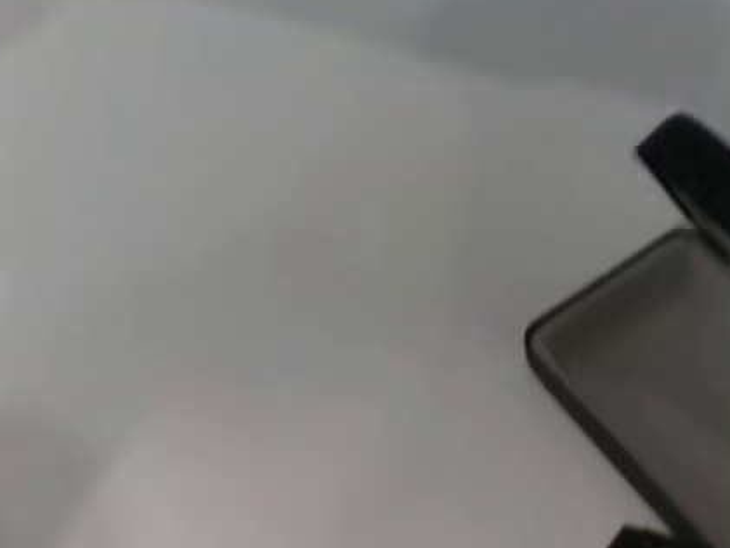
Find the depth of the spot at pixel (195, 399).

31.9cm

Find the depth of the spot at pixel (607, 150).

34.1cm

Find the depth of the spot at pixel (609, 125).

34.6cm

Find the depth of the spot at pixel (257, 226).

34.7cm

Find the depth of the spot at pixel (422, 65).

37.0cm

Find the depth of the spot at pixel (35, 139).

38.7cm

